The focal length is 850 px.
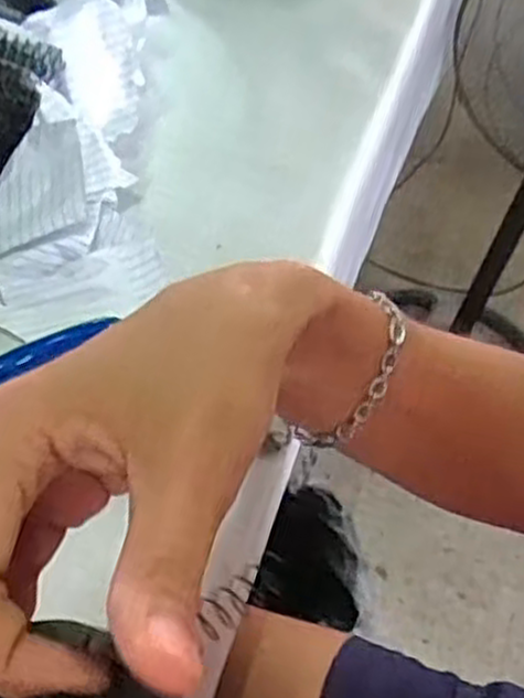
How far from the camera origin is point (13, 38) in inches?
18.90

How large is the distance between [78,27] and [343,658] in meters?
0.41

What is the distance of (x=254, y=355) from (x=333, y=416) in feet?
0.26

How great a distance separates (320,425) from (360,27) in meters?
0.46

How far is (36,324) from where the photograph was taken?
1.389 ft

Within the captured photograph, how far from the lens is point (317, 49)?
2.073 feet

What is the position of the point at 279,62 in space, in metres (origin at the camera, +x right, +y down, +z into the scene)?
(0.011, -0.206, 0.613)

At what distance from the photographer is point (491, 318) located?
152.5 centimetres

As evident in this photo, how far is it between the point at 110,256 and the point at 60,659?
292mm

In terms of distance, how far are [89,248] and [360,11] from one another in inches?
14.31

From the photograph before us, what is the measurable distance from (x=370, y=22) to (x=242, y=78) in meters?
0.14

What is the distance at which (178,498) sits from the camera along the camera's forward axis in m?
0.20

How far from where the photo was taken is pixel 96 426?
0.20 metres

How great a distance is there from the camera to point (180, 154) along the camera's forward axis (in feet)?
1.74

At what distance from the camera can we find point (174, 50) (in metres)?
0.60

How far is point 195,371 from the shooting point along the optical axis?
215 mm

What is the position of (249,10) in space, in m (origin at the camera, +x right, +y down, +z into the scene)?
(-0.011, -0.259, 0.651)

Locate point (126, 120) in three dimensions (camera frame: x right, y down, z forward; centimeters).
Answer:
(-8.3, -13.8, 51.0)

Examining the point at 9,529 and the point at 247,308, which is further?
the point at 247,308
